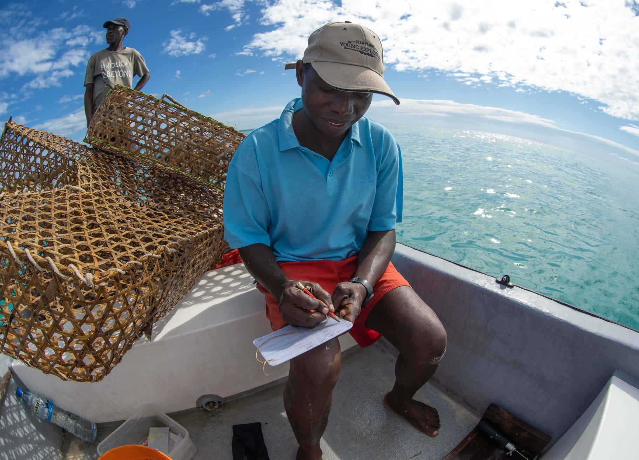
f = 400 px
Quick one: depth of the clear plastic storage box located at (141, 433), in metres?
Roughly 1.295 metres
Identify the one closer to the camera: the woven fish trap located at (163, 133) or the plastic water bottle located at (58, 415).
The plastic water bottle
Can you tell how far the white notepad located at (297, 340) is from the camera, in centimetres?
Roughly 97.7 centimetres
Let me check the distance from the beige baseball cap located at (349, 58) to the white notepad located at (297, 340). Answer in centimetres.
Roughly 71.3 centimetres
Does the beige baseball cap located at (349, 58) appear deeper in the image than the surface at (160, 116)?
No
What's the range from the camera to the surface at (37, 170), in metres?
Roughly 1.543 metres
